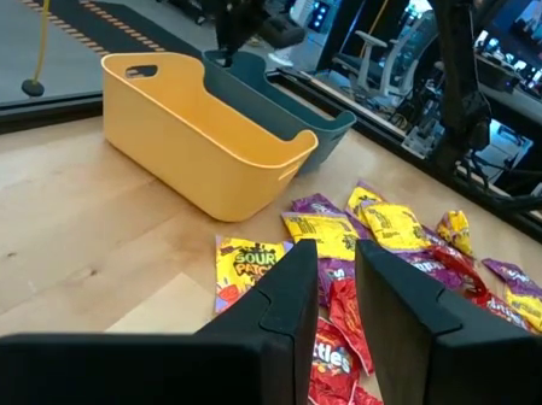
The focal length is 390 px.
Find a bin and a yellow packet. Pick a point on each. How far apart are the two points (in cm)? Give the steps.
Bin: at (205, 150), depth ≈ 33.6 cm
Yellow packet: at (396, 228), depth ≈ 47.5 cm
Gap in the image plane ≈ 21.3 cm
Depth gap = 47.5 - 33.6 = 13.9 cm
Total distance = √(gap in the image plane² + depth gap²) = √(21.3² + 13.9²) = 25.4 cm
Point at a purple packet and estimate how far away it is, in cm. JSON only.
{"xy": [522, 285], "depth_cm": 51.3}
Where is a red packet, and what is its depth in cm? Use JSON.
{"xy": [344, 310], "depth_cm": 31.5}
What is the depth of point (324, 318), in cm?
31.6
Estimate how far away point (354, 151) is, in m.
0.675
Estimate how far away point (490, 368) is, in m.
0.044
